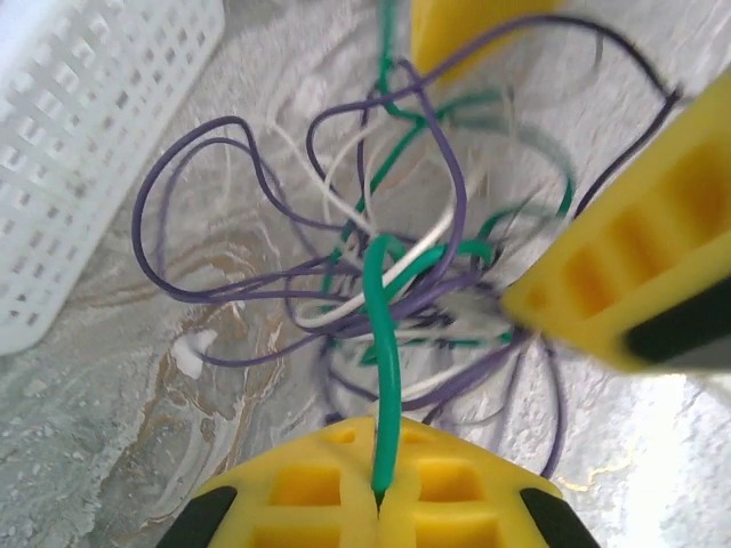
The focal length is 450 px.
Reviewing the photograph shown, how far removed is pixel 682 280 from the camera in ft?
0.184

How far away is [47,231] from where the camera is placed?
167 mm

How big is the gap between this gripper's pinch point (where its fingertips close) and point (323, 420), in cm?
9.1

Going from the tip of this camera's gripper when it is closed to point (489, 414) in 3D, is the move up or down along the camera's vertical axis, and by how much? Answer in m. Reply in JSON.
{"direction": "down", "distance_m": 0.019}

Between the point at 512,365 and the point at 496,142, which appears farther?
the point at 496,142

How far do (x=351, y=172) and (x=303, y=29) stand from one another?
89 millimetres

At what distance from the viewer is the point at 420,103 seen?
206 millimetres

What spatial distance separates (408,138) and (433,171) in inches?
0.81

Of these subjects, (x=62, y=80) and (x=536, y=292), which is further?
(x=62, y=80)

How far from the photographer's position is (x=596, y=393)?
0.550ft

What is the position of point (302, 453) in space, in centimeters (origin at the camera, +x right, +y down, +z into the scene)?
(-1.1, 3.0, 7.4)

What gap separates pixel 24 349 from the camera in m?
0.204

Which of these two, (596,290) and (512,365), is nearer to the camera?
(596,290)

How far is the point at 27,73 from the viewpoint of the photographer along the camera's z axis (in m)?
0.118

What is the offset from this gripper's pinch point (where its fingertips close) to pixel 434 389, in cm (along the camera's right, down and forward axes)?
(2.4, 1.0, 8.2)

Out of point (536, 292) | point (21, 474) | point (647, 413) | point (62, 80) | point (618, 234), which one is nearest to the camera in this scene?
point (618, 234)

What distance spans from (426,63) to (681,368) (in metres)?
0.111

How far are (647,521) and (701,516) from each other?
0.018 metres

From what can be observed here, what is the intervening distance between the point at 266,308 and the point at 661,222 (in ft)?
0.526

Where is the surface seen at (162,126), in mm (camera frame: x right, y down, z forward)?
(-100, -71, 214)

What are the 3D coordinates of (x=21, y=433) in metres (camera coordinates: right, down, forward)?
(-0.153, 0.069, 0.194)

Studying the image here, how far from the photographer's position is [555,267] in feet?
0.261

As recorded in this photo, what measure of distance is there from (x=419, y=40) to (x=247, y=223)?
0.113m

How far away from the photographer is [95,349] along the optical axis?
199 mm

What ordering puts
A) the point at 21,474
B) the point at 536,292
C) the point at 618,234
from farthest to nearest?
1. the point at 21,474
2. the point at 536,292
3. the point at 618,234

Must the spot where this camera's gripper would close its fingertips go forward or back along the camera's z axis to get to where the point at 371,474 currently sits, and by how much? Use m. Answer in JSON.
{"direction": "back", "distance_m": 0.026}

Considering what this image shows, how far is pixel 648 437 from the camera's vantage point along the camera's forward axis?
0.529 ft
